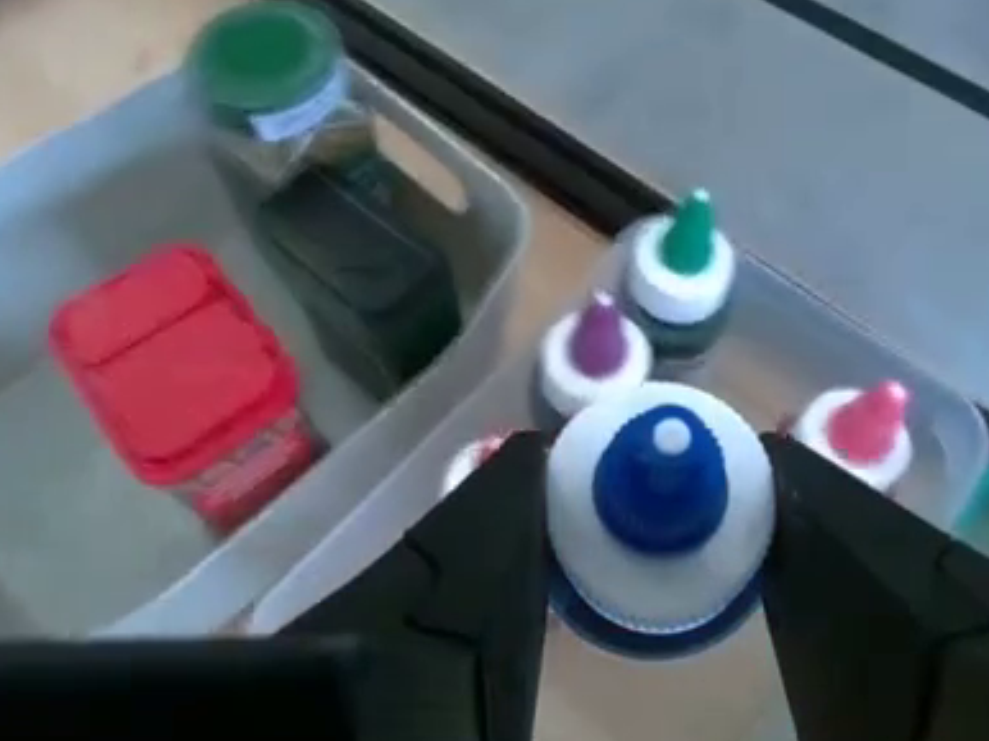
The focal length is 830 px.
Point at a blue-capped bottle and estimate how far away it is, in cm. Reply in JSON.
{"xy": [657, 511], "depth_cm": 8.8}
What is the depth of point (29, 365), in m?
0.301
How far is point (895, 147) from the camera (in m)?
1.522
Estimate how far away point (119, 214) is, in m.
0.292
